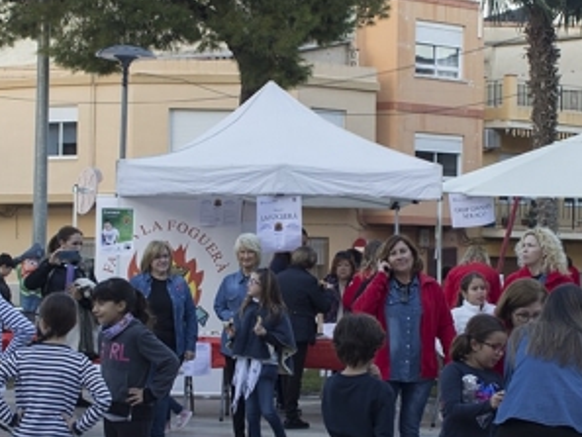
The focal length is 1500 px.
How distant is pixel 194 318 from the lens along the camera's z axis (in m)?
13.8

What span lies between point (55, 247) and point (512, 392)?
311 inches

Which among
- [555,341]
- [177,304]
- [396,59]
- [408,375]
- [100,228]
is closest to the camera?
[555,341]

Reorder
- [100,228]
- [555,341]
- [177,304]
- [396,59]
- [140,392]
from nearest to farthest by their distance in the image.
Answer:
[555,341] < [140,392] < [177,304] < [100,228] < [396,59]

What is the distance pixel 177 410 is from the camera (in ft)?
47.4

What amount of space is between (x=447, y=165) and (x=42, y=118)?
815 inches

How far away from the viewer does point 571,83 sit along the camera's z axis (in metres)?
57.4

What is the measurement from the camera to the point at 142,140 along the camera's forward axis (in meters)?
40.9

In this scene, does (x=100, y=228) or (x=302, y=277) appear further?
(x=100, y=228)

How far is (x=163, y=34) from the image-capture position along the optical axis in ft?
83.0

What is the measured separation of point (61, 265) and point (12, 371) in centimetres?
522

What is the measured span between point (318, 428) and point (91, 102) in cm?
2814

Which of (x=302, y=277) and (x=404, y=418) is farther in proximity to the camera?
(x=302, y=277)

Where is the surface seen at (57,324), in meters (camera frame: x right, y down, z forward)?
(-1.19, 0.54, 7.64)

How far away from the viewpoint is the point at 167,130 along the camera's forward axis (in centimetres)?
4111

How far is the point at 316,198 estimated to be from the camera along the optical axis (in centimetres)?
1596

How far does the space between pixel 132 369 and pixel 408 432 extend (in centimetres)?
289

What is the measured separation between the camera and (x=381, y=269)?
10445 millimetres

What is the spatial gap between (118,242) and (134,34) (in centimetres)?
964

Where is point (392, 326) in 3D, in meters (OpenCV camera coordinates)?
(0.70, 0.74, 10.24)

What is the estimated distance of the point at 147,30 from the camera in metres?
25.2

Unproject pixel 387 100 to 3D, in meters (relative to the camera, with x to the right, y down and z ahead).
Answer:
(2.83, -3.46, 43.99)

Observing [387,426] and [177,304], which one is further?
[177,304]
